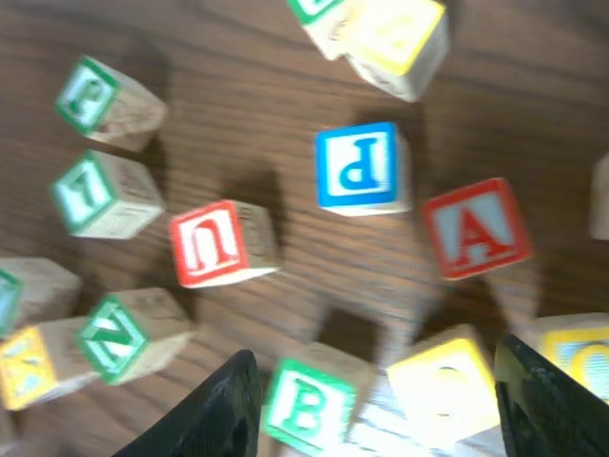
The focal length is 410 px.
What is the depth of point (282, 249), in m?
0.19
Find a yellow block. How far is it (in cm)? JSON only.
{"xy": [19, 357], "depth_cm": 18.9}
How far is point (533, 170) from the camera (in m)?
0.17
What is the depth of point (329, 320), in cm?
18.3
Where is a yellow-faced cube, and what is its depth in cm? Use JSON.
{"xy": [594, 344], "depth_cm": 12.8}
